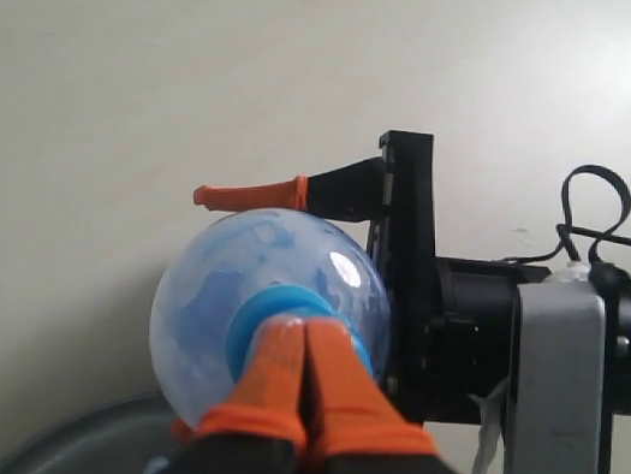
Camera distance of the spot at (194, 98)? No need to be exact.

Around 38 centimetres.

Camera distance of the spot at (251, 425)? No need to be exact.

Around 8 centimetres.

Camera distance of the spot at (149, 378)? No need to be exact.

Around 33 centimetres.

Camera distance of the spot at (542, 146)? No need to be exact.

Around 46 centimetres.

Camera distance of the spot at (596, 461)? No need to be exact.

Around 18 centimetres.

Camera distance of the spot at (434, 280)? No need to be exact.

Around 21 centimetres.

